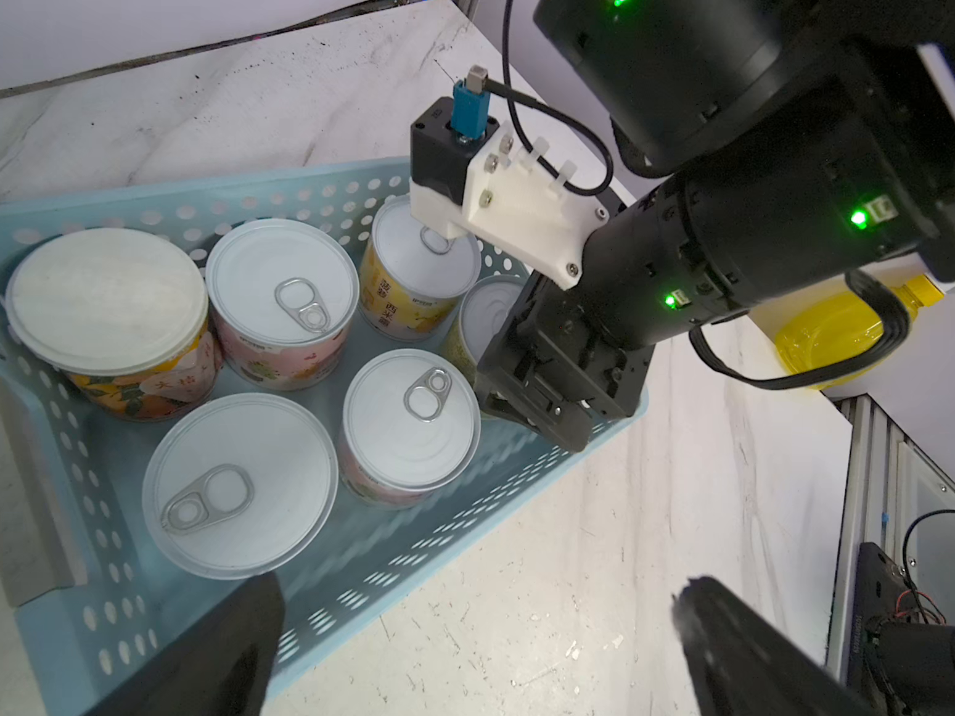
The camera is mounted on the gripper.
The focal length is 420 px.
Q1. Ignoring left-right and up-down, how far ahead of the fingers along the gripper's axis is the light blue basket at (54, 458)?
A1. 70 millimeters.

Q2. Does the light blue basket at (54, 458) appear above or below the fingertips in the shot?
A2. Above.

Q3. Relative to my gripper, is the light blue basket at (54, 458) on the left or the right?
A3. Left.

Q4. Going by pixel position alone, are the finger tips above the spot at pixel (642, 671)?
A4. Yes.

